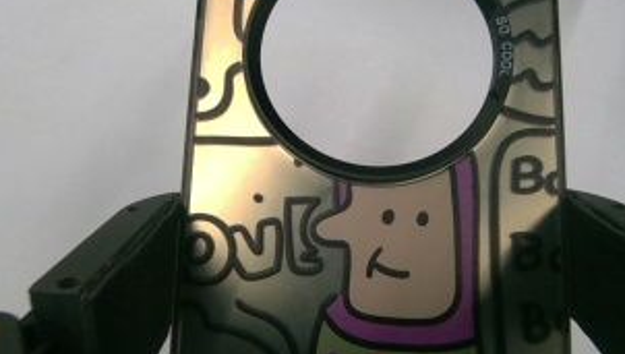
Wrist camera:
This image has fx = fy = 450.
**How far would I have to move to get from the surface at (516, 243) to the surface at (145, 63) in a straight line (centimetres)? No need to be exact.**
Best guess: 23 centimetres.

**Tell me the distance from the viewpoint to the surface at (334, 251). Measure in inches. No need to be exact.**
Looks like 3 inches.

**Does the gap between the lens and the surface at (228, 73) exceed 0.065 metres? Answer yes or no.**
yes

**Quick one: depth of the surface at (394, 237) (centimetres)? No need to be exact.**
8 centimetres from the camera.

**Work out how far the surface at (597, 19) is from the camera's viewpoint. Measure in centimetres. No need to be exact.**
Somewhere near 25 centimetres.

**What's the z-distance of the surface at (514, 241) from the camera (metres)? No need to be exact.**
Close to 0.08 metres.

